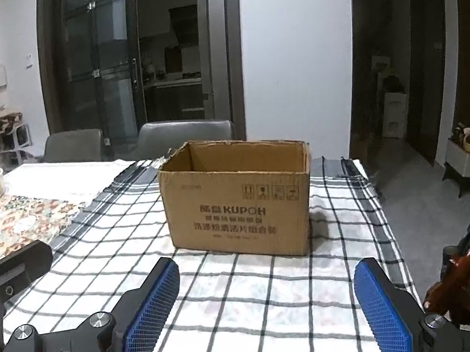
The width across the brown cardboard box at (229, 195) works out to 22.8 centimeters.
By my estimate, the brown cardboard box at (229, 195) is 42.8 centimeters from the camera.
